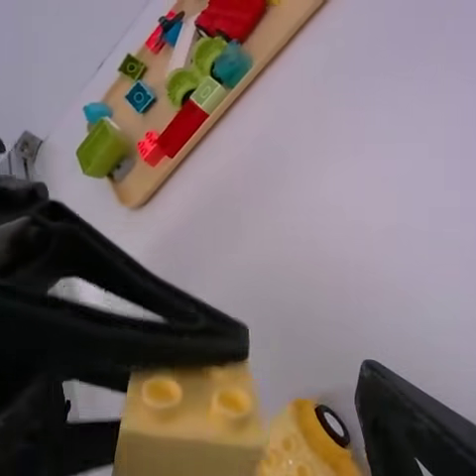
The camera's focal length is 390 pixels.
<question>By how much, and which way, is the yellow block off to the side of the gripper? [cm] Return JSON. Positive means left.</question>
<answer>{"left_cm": 0.4}</answer>
